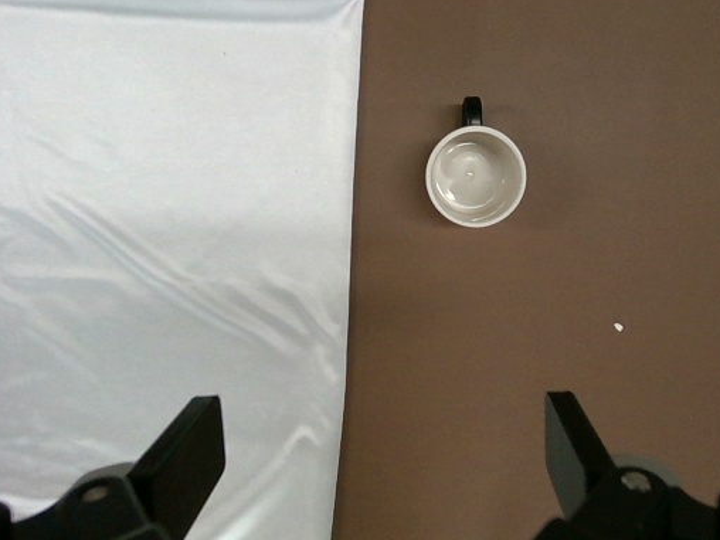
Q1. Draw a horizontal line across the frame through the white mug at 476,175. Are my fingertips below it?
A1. yes

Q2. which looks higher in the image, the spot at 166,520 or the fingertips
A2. the fingertips

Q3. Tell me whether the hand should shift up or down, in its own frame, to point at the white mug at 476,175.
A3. up

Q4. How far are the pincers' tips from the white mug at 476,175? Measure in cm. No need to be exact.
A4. 45

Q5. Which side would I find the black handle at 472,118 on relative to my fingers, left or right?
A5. right

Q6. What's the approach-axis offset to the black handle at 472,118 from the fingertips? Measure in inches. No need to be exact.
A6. 17

